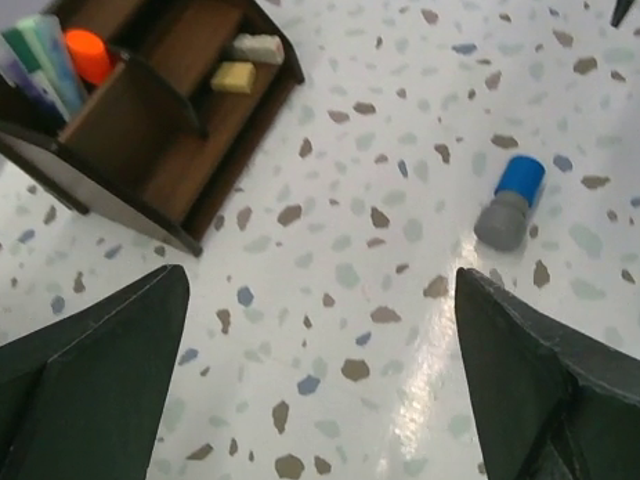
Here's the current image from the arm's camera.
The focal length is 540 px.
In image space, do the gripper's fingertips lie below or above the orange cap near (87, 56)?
The gripper's fingertips appear below the orange cap near (87, 56) in the photo.

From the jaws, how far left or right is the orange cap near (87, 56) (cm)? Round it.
For the orange cap near (87, 56): 16 cm left.

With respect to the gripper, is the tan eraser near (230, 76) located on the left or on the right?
Left.

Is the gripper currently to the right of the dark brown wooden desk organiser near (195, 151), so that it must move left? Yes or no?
Yes.

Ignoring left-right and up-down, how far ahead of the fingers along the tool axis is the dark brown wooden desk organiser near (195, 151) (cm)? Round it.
22 cm.

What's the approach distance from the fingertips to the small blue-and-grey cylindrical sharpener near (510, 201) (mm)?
Around 154 mm forward.

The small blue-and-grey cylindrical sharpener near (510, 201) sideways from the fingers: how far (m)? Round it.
Should be 0.12 m right.

